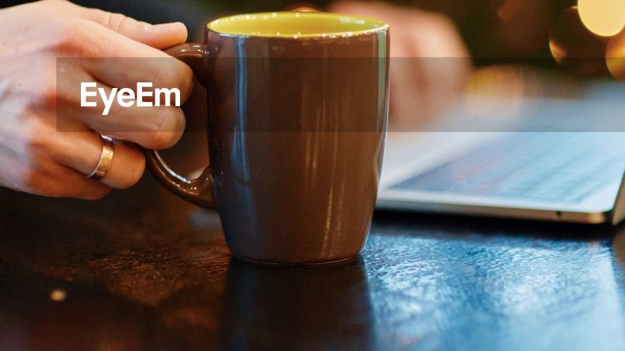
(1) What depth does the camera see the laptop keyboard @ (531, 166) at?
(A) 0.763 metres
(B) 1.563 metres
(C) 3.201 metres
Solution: (A) 0.763 metres
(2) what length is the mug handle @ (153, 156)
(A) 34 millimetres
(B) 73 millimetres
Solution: (B) 73 millimetres
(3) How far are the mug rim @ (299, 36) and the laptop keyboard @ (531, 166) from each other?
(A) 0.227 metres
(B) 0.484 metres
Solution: (A) 0.227 metres
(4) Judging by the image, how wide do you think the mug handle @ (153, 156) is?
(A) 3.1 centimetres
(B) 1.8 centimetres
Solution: (A) 3.1 centimetres
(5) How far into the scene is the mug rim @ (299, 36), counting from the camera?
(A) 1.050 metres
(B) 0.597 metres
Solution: (B) 0.597 metres
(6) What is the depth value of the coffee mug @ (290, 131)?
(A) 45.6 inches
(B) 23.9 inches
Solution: (B) 23.9 inches
